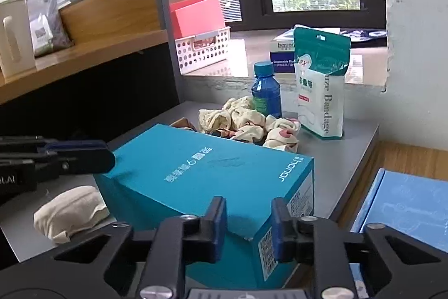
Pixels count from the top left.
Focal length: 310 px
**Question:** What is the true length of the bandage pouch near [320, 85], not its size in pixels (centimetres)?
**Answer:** 14.1

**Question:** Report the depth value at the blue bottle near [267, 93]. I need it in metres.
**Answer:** 0.446

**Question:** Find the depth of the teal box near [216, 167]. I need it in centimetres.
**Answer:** 19.8

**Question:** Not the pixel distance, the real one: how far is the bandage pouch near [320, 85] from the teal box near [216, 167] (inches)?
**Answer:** 9.2

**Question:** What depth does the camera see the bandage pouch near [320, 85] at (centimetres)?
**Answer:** 38.6

